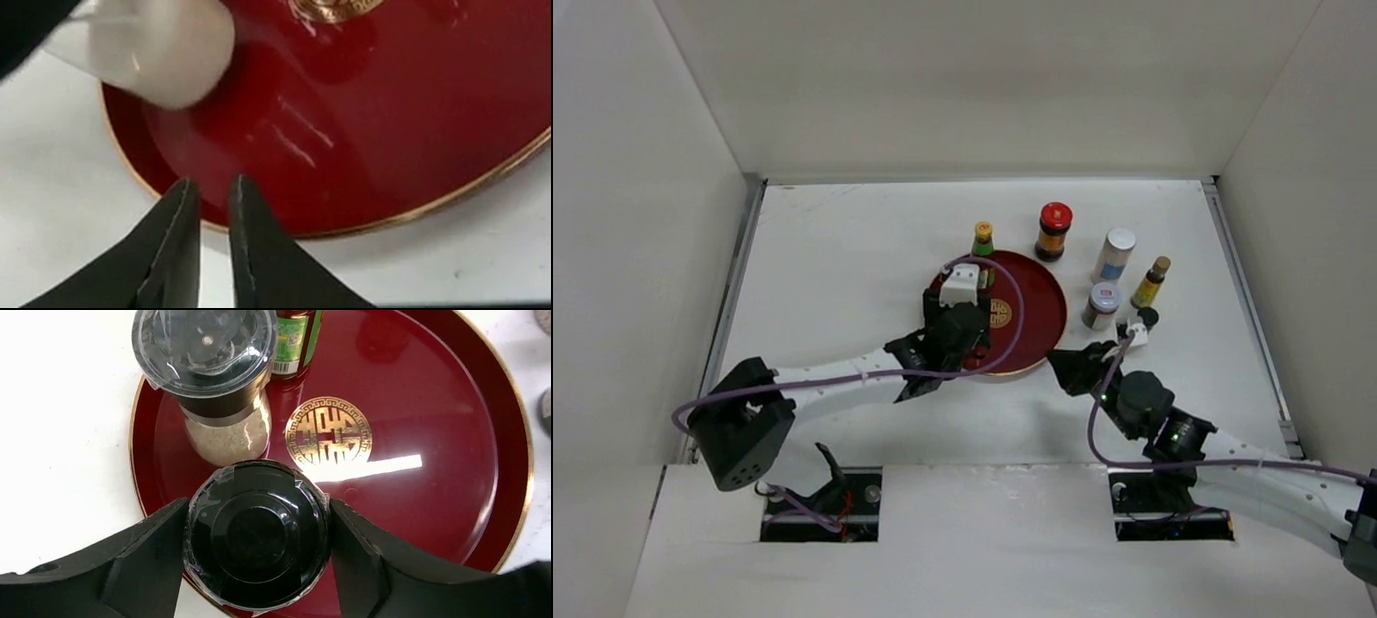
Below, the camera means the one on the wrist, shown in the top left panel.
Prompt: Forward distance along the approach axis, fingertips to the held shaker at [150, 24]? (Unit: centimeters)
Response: 14.4 centimetres

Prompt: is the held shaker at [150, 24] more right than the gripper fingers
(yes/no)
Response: no

